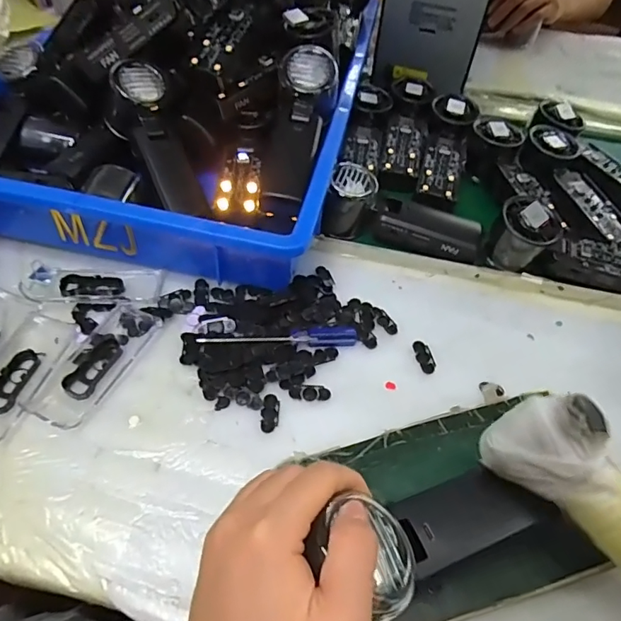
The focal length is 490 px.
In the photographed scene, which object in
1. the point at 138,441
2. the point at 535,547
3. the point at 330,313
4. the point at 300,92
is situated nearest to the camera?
the point at 535,547

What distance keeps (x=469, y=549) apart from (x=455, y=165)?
40.6 cm

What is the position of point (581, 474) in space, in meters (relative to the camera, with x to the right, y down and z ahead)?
(0.130, 0.079, 0.235)

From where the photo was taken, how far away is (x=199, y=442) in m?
0.34

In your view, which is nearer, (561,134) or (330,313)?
(330,313)

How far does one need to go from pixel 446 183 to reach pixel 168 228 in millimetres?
302

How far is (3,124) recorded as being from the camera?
47.0 centimetres

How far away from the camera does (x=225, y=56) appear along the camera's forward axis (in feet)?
1.55

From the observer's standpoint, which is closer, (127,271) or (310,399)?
(310,399)

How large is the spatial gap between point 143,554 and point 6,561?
0.08 m

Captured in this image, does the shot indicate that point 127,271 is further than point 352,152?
No

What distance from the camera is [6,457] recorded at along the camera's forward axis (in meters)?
0.32

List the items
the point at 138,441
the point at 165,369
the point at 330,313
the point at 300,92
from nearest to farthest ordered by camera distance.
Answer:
the point at 138,441 → the point at 165,369 → the point at 330,313 → the point at 300,92

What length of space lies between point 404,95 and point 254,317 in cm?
36.8

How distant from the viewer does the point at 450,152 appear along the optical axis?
1.802 ft

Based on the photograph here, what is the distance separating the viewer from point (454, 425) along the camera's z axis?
330 millimetres

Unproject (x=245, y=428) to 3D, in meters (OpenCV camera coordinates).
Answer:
(-0.045, 0.082, 0.342)

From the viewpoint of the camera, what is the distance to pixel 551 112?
1.865 feet

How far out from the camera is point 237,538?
20.1 centimetres

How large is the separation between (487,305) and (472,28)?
0.39 meters

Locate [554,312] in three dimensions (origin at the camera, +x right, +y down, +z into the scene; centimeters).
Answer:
(21.3, 0.2, 42.6)

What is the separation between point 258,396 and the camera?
1.178 feet

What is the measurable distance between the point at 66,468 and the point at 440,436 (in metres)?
0.25
